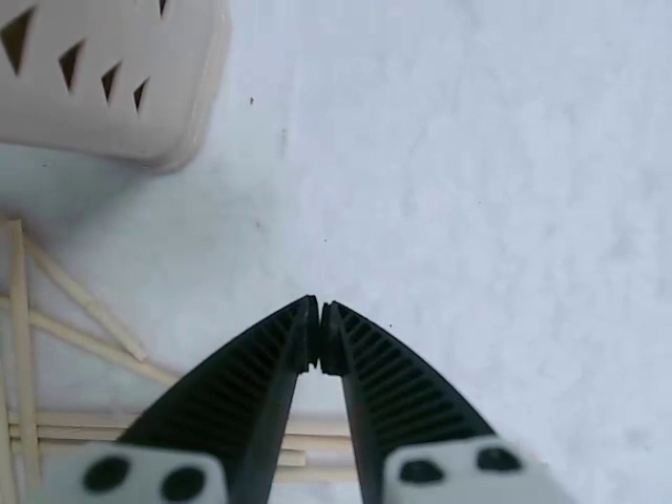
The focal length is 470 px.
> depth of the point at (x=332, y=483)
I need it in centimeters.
The camera is 19.3 centimeters from the point at (x=332, y=483).
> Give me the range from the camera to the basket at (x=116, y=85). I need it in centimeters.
About 11.9 centimeters from the camera.
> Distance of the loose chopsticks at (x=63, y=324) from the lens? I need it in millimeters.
Somewhere near 192 millimeters.
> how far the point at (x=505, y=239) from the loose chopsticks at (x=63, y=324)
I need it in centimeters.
The distance is about 17.7 centimeters.
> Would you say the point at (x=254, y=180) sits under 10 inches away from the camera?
Yes.
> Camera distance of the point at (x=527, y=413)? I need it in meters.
0.183 meters from the camera.
